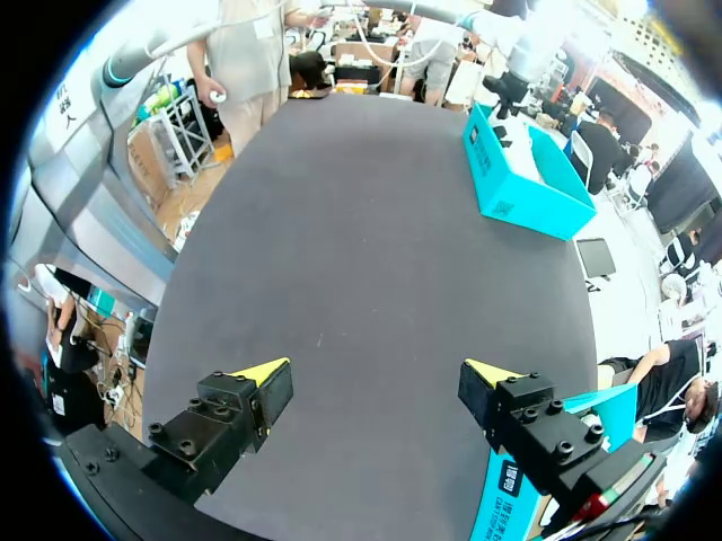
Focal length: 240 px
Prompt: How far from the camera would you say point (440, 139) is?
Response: Roughly 62.1 centimetres from the viewpoint.

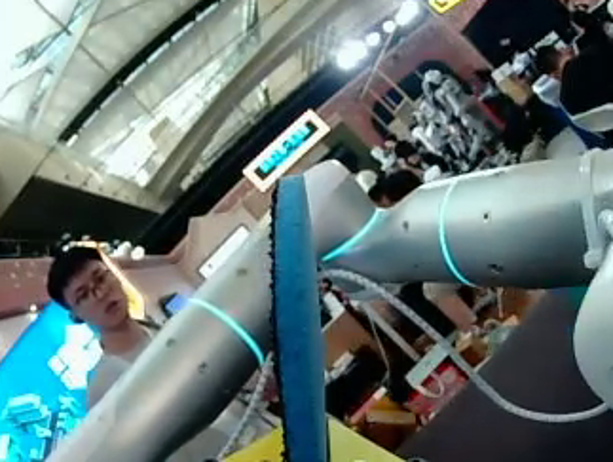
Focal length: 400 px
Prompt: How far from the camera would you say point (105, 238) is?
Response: Roughly 640.9 centimetres from the viewpoint.

